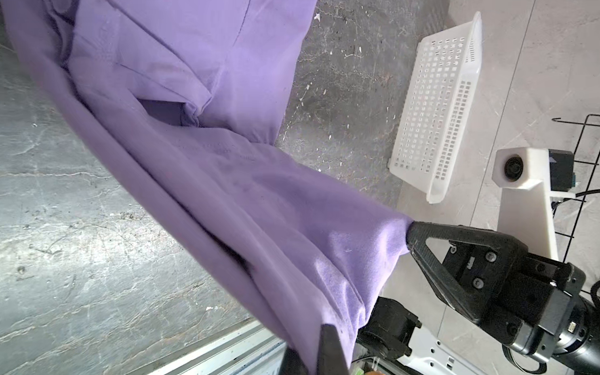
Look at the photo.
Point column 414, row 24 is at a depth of 0.531 metres.
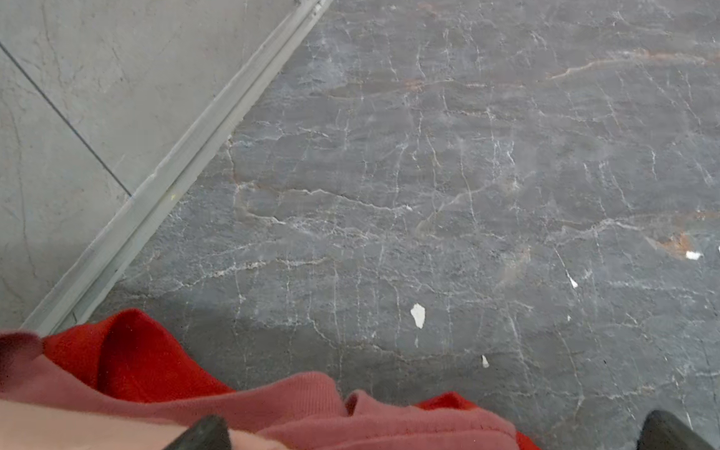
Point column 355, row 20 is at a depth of 0.338 metres.
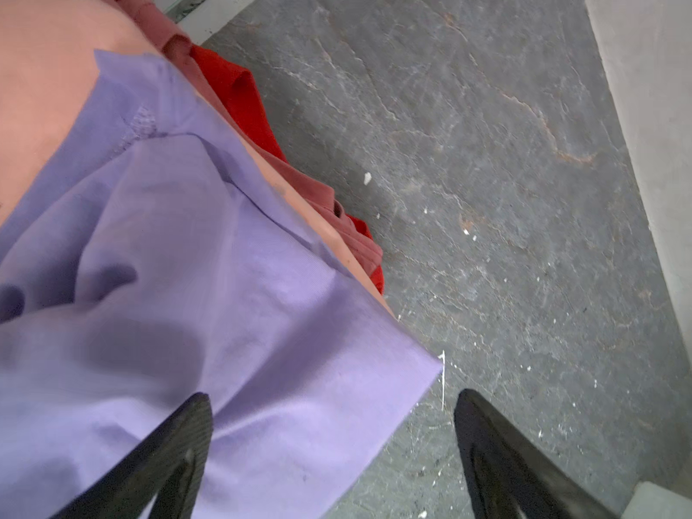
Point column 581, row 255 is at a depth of 0.402 metres.
